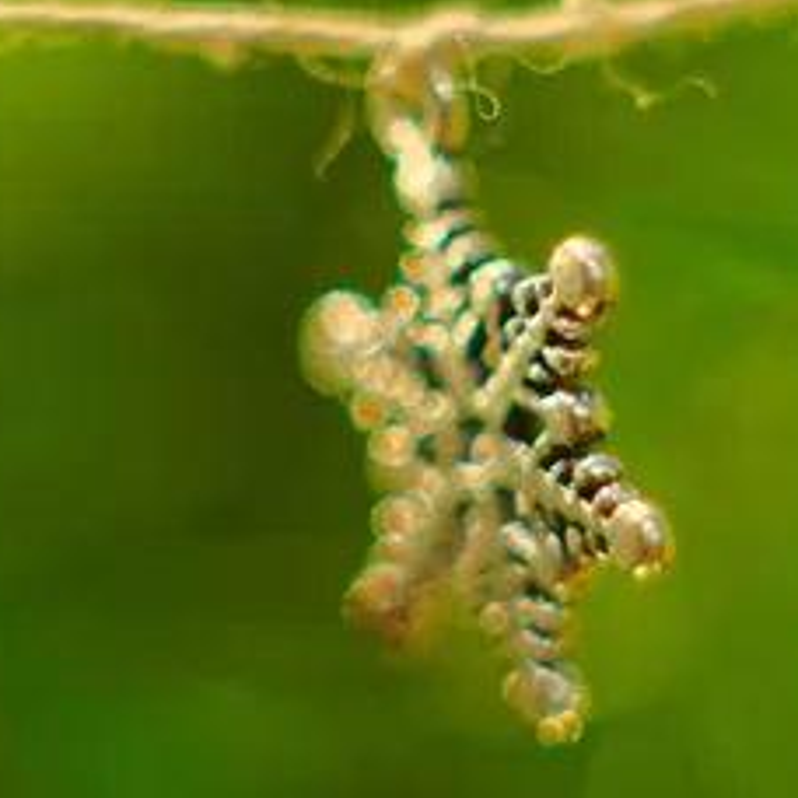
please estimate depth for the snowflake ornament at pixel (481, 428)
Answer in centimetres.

Roughly 10.1 cm from the viewpoint.

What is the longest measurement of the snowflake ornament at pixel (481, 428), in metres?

I'd say 0.023 m.

